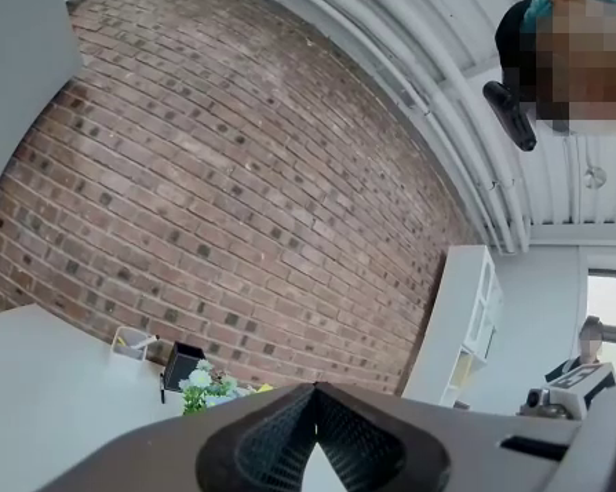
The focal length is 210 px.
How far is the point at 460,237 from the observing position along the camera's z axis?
1515 mm

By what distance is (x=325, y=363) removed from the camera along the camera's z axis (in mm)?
828

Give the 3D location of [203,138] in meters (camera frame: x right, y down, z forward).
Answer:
(-0.360, -0.383, 0.655)

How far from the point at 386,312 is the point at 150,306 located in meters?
1.05

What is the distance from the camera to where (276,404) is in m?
0.07

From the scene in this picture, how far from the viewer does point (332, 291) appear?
2.843 feet

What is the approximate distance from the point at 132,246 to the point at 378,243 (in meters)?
1.01

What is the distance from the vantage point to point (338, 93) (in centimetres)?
96.3

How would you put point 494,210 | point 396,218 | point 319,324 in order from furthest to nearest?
point 494,210 > point 396,218 > point 319,324

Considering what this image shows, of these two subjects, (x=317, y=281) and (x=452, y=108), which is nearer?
(x=317, y=281)

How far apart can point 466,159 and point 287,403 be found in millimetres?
1922

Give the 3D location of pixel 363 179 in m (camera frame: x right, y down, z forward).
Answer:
(0.267, -0.327, 0.992)

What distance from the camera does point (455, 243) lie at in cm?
145.7

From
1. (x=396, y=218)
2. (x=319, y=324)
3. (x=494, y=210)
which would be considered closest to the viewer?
(x=319, y=324)

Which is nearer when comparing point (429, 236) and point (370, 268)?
point (370, 268)

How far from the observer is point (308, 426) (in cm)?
8.3

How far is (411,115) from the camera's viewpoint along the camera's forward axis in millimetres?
1262

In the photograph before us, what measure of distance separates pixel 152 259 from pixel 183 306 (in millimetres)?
179

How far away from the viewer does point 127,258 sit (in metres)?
0.52

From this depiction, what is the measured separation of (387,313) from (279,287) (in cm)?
63.8

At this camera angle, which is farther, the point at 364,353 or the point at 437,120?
the point at 437,120

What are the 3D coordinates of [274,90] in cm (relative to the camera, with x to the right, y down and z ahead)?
(-13.9, -67.1, 79.7)

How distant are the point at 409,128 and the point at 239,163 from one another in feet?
3.86
